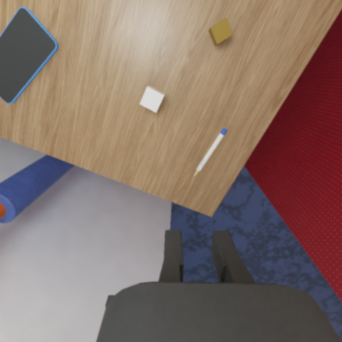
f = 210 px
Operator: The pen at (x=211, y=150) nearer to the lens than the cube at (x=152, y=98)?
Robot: nope
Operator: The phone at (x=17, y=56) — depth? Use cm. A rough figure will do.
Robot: It's about 36 cm away.
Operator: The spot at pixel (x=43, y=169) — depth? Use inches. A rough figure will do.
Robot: 24 in or so.
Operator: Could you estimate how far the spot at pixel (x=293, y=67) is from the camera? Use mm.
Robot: I'd say 367 mm.
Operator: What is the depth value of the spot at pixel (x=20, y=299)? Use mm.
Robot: 472 mm, roughly.
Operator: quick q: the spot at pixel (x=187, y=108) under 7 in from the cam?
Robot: nope
